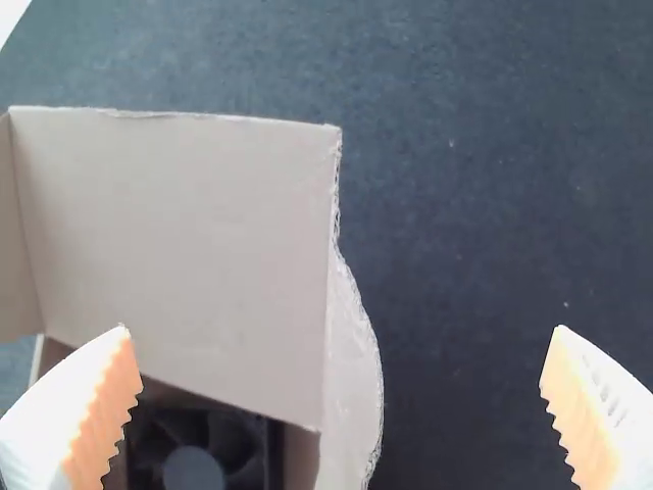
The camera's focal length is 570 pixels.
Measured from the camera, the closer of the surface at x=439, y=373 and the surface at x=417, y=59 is the surface at x=439, y=373.
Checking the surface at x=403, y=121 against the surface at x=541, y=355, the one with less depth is the surface at x=541, y=355.
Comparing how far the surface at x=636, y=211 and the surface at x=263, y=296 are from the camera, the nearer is the surface at x=263, y=296.
